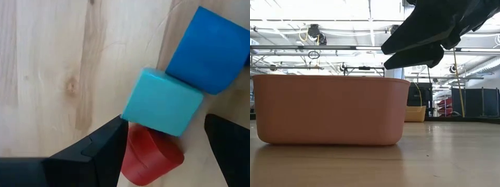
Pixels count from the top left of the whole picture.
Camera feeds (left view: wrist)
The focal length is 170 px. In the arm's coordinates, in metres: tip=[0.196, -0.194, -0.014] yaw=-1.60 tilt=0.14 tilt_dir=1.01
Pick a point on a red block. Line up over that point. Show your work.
Red block: at (148, 158)
Spot straight below the gripper: (165, 122)
Gap right in the image ≈ -0.008 m
Gap up in the image ≈ -0.011 m
Image right, in the arm's axes = (cos(yaw), sin(yaw)) = (cos(-1.60), sin(-1.60)) = (-0.029, -1.000)
Image up, in the arm's axes = (-sin(yaw), cos(yaw)) = (1.000, -0.029)
Move = gap right × image right + gap up × image up = -0.008 × (-0.029, -1.000) + (-0.011) × (1.000, -0.029) = (-0.011, 0.008) m
Target = tip + move = (0.196, -0.194) + (-0.011, 0.008) = (0.185, -0.186) m
Distance to move = √((-0.011)² + 0.008²) = 0.014 m
Already lined up (within 0.02 m)? 0.014 < 0.02, so yes
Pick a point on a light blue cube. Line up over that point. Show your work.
Light blue cube: at (162, 103)
Spot straight below the gripper: (165, 122)
Gap right in the image ≈ -0.001 m
Gap up in the image ≈ 0.020 m
Image right, in the arm's axes = (cos(yaw), sin(yaw)) = (cos(-1.60), sin(-1.60)) = (-0.029, -1.000)
Image up, in the arm's axes = (-sin(yaw), cos(yaw)) = (1.000, -0.029)
Move = gap right × image right + gap up × image up = -0.001 × (-0.029, -1.000) + 0.020 × (1.000, -0.029) = (0.020, 0.000) m
Target = tip + move = (0.196, -0.194) + (0.020, 0.000) = (0.216, -0.194) m
Distance to move = √(0.020² + 0.000²) = 0.02000 m
Already lined up (within 0.02 m)? 0.02000 ≥ 0.02, so no
